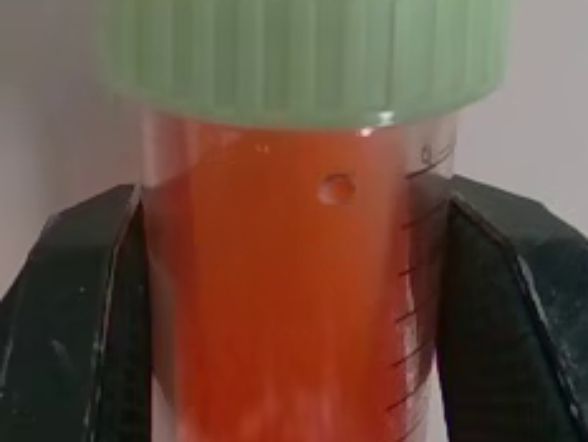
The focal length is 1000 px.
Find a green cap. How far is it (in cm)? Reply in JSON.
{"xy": [253, 8], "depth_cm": 7.2}
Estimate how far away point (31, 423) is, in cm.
6.4
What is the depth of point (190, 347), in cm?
8.7
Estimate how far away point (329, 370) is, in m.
0.084
